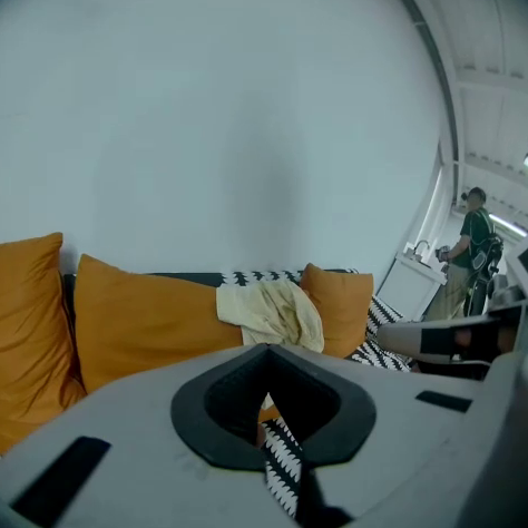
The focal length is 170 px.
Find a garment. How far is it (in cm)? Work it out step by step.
Location: (271, 312)
Opposite edges: (217, 306), (320, 317)
Size in pixels = sqrt((320 - 217)**2 + (317 - 306)**2) = 104 px
Real size ~ 19.7 cm
Depth = focal length * real size / size in pixels = 170 * 19.7 / 104 = 32.2 cm
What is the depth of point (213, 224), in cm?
40.9
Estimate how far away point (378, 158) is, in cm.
60.1
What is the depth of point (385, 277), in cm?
139.0
